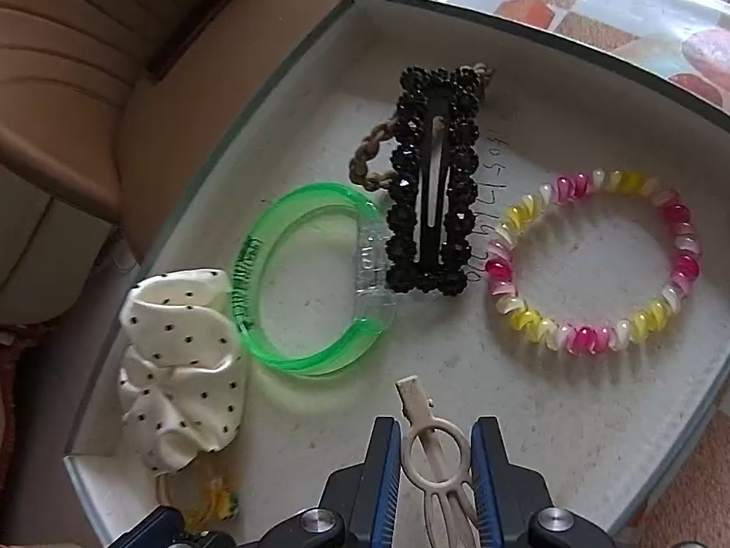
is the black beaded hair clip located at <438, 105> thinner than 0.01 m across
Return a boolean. false
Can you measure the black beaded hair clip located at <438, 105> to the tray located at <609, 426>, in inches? 4.8
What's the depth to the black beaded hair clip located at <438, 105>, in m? 0.146
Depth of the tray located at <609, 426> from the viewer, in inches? 5.4
